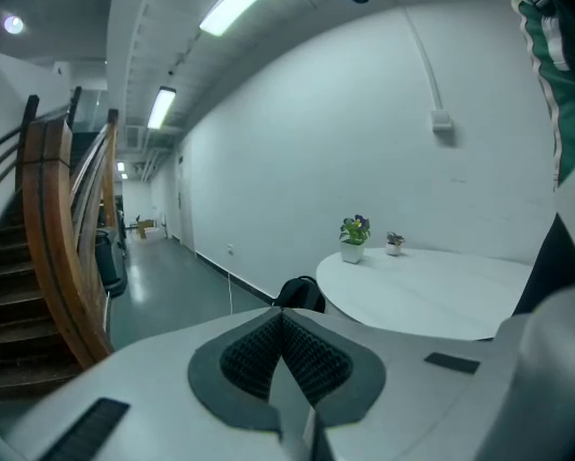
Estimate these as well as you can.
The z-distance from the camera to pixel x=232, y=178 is 155 cm.
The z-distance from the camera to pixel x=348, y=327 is 7 cm.
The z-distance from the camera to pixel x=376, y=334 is 6 cm.
